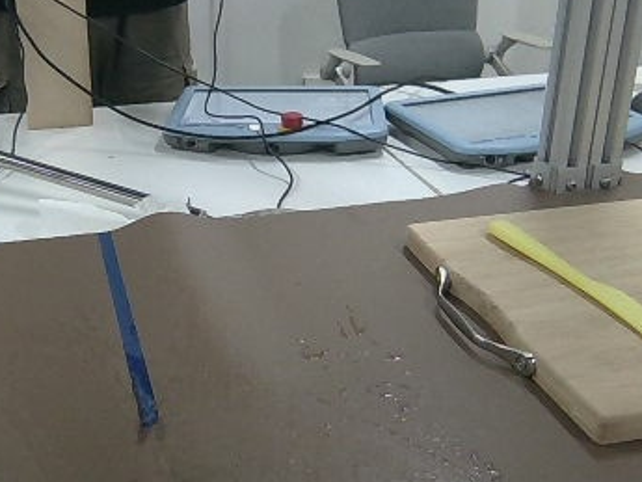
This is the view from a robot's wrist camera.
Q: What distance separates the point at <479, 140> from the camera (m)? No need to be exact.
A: About 1.11 m
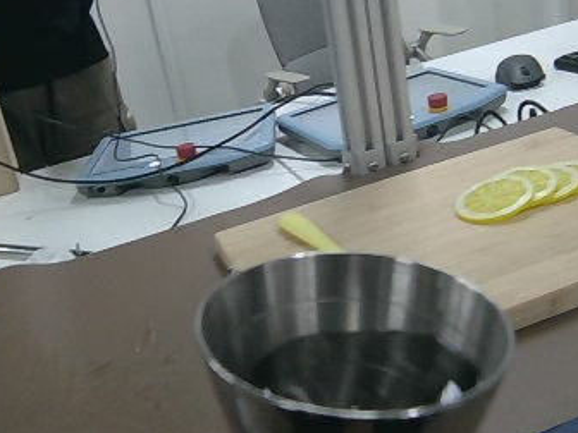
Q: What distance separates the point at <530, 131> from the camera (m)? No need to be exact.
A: About 0.78 m
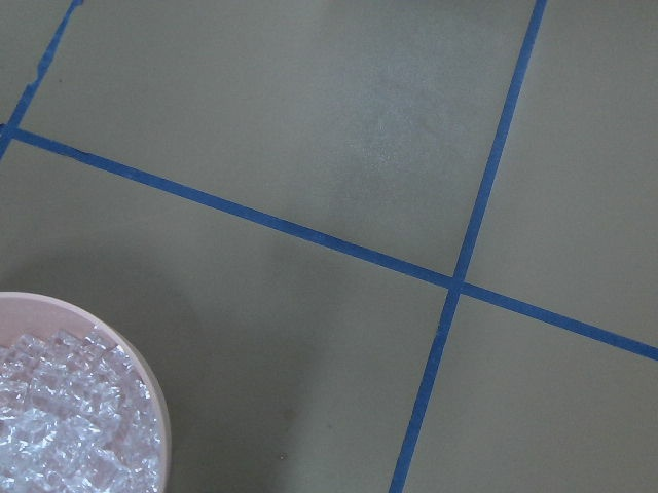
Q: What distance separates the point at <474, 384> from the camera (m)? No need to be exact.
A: About 0.38 m
